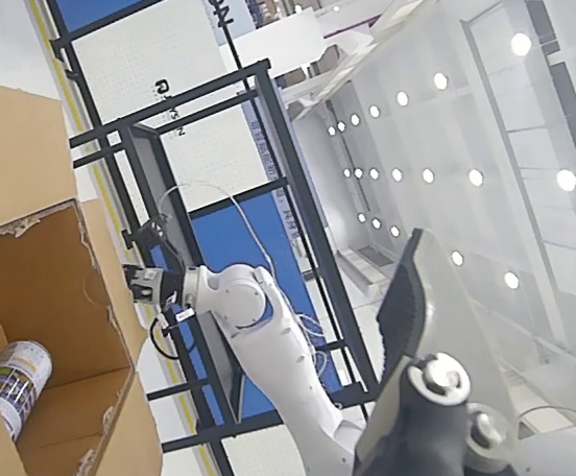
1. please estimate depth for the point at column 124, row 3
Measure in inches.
approximately 119.0 in
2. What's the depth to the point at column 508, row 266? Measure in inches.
approximately 249.7 in
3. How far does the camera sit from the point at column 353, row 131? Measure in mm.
approximately 6648 mm
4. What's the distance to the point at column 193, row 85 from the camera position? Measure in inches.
approximately 122.3 in
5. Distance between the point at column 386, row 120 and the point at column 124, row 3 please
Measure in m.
approximately 4.245 m
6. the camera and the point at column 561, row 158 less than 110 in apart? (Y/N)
N
